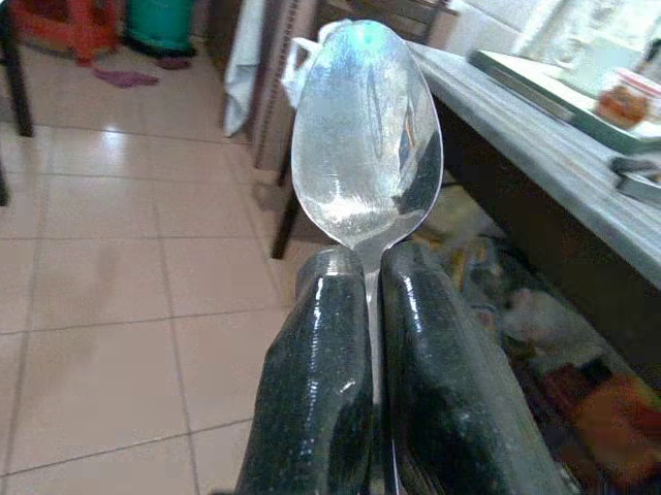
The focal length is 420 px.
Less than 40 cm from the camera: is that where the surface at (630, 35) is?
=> no
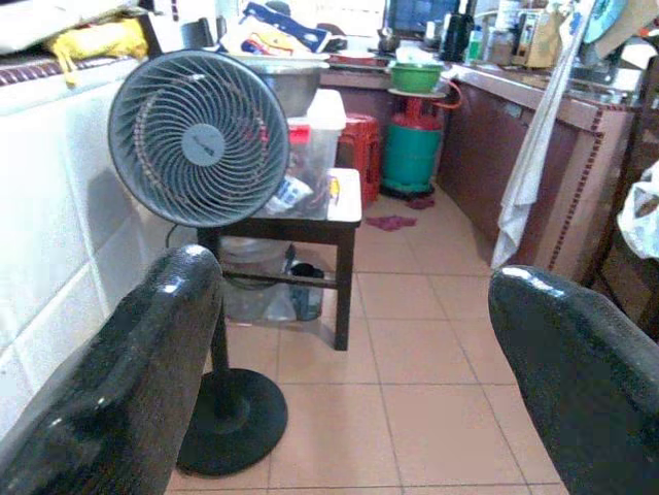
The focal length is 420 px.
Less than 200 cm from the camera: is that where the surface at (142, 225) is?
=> yes
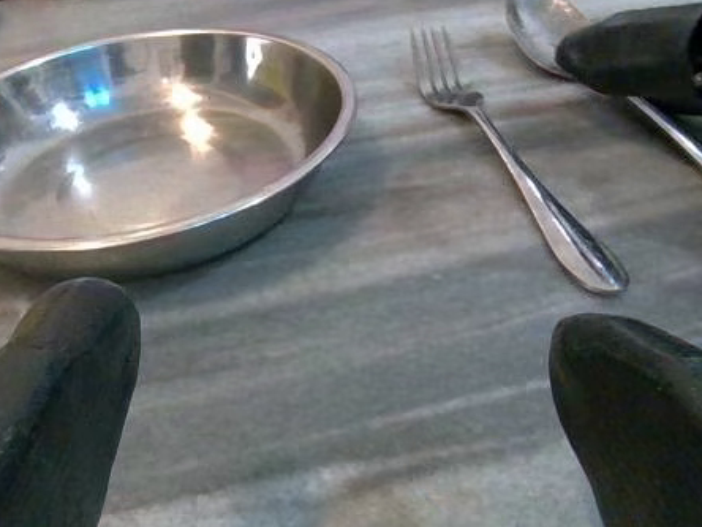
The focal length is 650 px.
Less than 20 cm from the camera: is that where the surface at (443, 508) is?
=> yes
